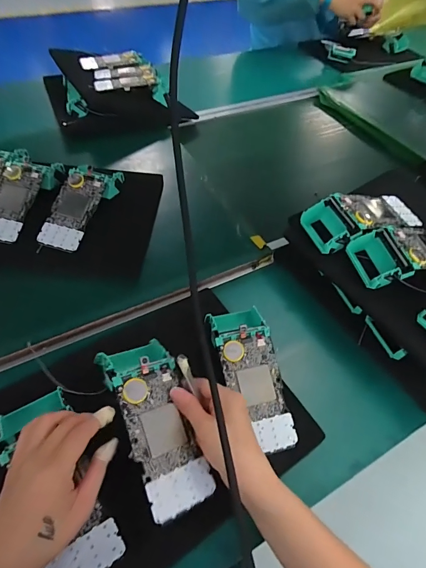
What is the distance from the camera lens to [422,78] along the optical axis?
100.3 cm

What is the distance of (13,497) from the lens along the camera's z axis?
0.274 m

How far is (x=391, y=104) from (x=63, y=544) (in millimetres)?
1163

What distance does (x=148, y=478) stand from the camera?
31.9 centimetres

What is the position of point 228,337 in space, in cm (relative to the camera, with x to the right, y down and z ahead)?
(1.8, 6.4, 42.1)

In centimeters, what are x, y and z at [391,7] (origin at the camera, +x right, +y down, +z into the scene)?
(83.6, -129.4, 163.8)

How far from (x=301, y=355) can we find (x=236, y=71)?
42.25 inches

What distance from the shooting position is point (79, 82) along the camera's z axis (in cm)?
76.4

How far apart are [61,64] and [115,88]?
0.189 metres

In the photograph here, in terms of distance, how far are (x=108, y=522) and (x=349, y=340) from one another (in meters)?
0.362

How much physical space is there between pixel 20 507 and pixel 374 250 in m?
0.477

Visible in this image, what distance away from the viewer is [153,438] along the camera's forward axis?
336 mm

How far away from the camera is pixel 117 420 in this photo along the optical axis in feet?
1.117

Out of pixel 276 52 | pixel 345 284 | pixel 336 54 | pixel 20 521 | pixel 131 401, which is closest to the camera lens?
pixel 20 521

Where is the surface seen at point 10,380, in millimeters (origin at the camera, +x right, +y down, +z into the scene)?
(-251, 120, 433)

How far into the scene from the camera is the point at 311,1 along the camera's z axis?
41.34 inches

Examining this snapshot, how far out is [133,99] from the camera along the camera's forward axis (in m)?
0.784

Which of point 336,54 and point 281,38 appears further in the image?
point 281,38

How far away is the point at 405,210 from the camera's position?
0.524m

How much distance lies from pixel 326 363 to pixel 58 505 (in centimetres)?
35.6

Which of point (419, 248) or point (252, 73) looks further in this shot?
point (252, 73)

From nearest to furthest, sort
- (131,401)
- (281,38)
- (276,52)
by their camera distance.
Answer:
(131,401) → (276,52) → (281,38)
